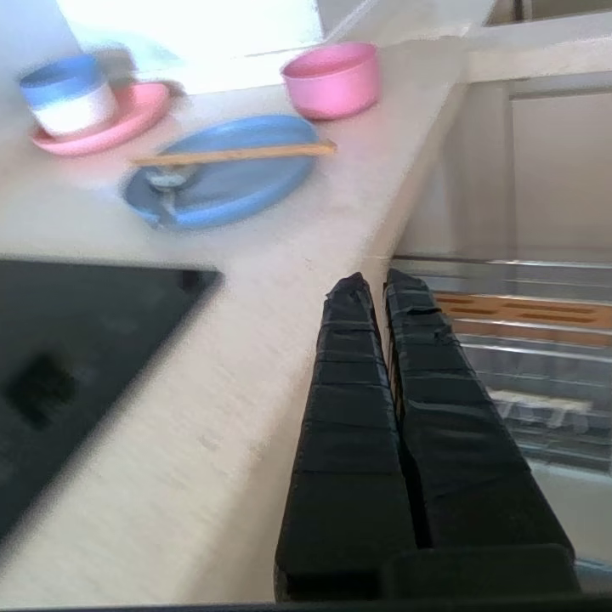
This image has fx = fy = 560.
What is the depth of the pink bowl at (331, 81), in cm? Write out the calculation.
Physical size ~ 10.4 cm
Endpoints: (287, 90), (379, 73)
Size in the image = sqrt((379 - 287)**2 + (90 - 73)**2) = 94 px
Depth = focal length * physical size / size in the image = 560 * 10.4 / 94 = 62.0 cm
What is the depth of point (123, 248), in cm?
50.8
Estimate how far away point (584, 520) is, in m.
0.850
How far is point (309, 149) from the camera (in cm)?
49.5
